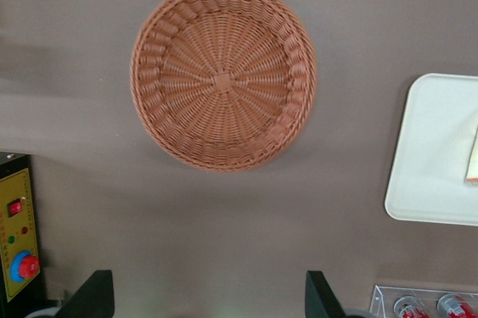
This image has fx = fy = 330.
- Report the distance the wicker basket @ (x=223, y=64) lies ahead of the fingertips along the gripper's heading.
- 41.7 centimeters
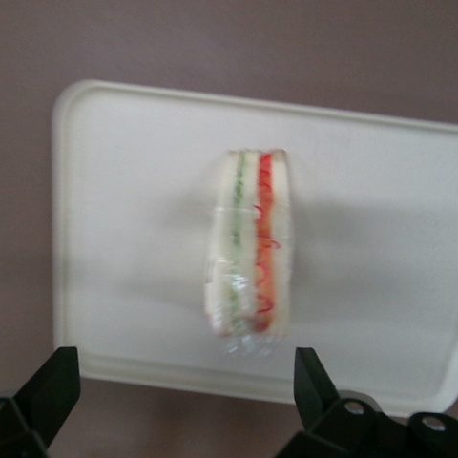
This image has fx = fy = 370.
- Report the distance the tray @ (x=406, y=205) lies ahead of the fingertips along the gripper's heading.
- 14.7 centimeters
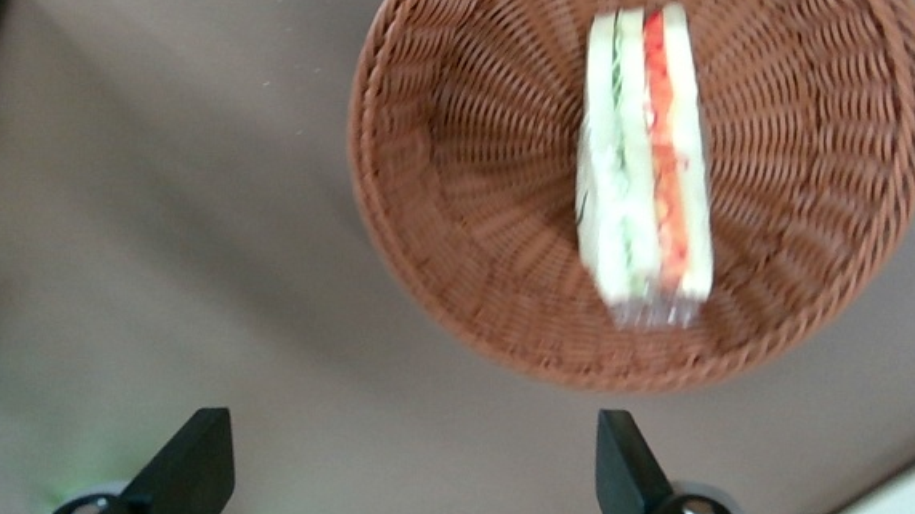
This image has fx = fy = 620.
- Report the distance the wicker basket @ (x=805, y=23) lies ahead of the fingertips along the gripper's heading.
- 17.8 centimeters
